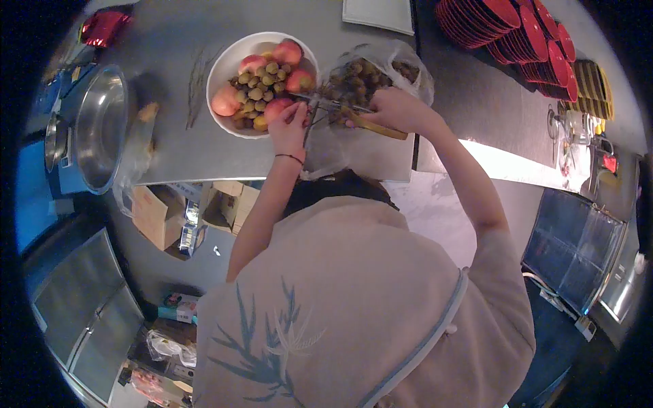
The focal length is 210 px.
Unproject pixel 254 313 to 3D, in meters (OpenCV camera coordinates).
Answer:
(-0.076, 0.103, 0.168)

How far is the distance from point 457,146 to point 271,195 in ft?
0.976

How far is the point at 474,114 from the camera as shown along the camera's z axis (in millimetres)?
492

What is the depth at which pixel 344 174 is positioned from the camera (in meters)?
0.479

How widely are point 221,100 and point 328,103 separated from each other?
0.224 metres

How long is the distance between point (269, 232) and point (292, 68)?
323 millimetres

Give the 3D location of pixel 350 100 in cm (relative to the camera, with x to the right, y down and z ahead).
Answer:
(3.1, -21.1, 39.1)

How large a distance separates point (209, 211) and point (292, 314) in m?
1.124

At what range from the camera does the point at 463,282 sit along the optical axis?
6.80 inches

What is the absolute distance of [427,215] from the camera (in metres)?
1.477

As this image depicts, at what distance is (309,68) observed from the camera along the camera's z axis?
36.2 centimetres

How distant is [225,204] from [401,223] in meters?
1.165

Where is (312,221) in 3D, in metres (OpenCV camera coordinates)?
(-0.027, 0.021, 0.255)

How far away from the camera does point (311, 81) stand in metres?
0.365

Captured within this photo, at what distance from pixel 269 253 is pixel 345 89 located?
0.349 m

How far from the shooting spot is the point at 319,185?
485mm

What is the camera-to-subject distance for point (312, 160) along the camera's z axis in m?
0.415

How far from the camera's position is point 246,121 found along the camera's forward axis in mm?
408
